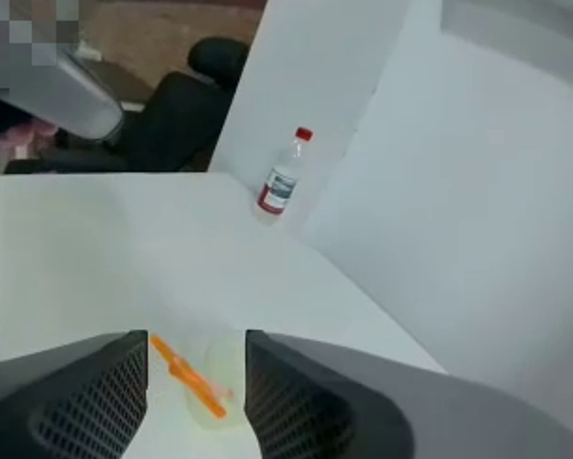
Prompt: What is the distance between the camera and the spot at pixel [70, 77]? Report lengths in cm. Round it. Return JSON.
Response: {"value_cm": 8}

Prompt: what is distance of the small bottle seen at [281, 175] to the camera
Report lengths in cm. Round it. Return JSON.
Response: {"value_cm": 58}

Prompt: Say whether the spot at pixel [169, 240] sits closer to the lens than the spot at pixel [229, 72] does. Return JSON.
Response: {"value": true}

